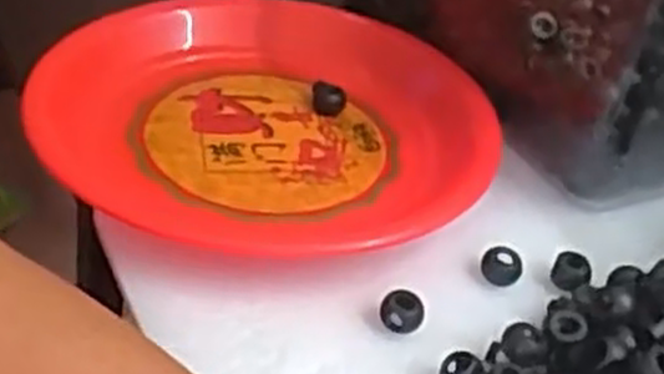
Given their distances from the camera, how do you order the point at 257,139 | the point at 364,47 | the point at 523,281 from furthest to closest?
the point at 364,47 > the point at 257,139 > the point at 523,281

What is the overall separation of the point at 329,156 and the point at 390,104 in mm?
57

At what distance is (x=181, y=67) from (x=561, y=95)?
0.665 ft

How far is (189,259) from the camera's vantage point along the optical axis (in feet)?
1.383

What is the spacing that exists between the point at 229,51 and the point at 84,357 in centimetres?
29.5

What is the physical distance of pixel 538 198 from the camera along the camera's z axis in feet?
1.611

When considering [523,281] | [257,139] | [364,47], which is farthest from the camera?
[364,47]

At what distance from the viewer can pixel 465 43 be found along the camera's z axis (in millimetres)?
539

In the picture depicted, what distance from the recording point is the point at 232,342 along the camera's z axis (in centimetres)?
39.2

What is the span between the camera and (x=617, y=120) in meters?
0.462

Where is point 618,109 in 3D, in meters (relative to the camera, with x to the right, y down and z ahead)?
(0.132, -0.037, 0.458)

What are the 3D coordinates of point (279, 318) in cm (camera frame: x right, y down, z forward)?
(-2.2, 5.4, 40.5)

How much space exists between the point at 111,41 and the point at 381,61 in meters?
0.148

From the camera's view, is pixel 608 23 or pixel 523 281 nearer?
pixel 523 281

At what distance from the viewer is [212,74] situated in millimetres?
536

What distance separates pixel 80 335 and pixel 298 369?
0.377 feet

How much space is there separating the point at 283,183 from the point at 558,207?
0.137 metres

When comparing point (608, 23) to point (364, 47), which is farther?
point (364, 47)

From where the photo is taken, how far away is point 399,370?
39.2cm

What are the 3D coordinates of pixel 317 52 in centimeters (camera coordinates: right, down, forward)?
(-0.9, -7.6, 54.9)

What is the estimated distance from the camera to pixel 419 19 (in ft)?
1.891

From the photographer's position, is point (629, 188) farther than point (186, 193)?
Yes

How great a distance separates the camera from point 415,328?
40.7cm
